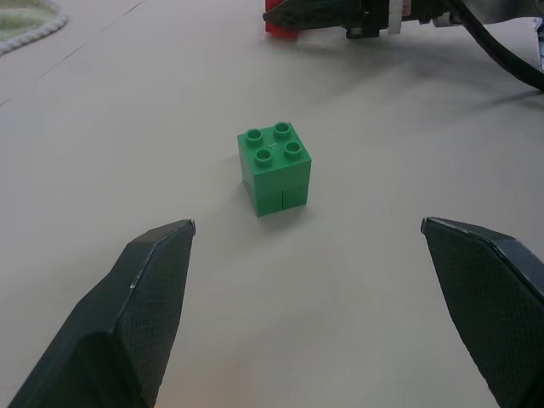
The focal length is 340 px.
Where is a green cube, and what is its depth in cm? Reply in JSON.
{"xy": [273, 167], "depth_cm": 16.6}
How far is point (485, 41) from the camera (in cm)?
24.7
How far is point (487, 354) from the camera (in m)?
0.07
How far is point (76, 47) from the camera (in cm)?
31.6
